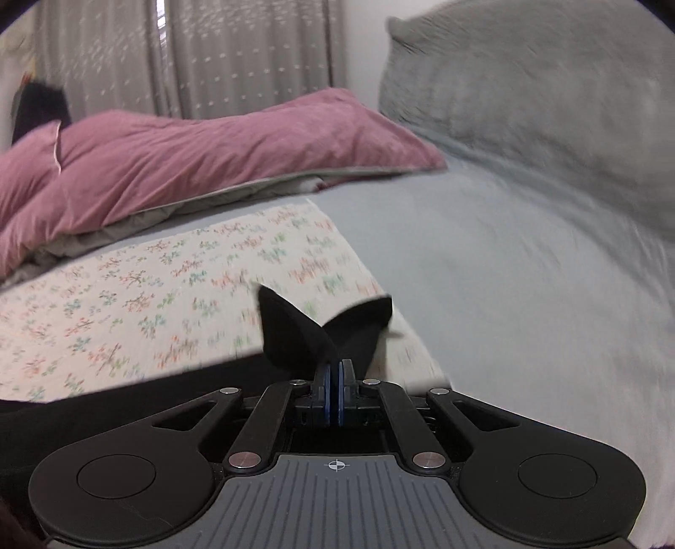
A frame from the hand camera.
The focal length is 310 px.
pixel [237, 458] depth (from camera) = 6 centimetres
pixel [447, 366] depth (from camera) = 28 centimetres
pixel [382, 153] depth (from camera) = 70 centimetres
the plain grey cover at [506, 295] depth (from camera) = 35 centimetres
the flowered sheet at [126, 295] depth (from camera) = 40 centimetres
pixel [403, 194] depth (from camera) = 63 centimetres
